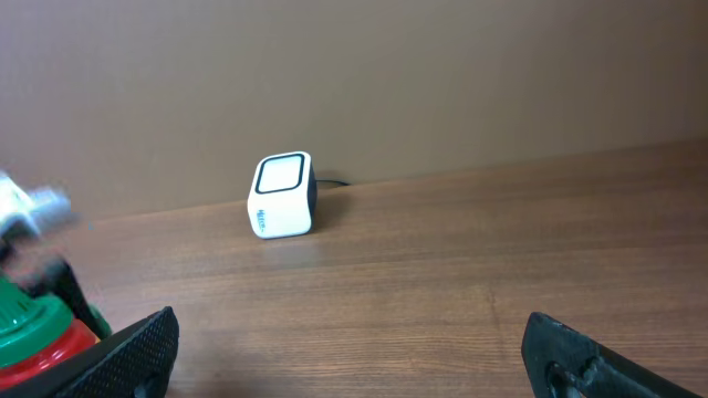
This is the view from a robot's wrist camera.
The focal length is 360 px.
Prompt: Check whether the ribbed green cap sits less than 600 mm away from the jaw tips. Return a boolean.
Response: true

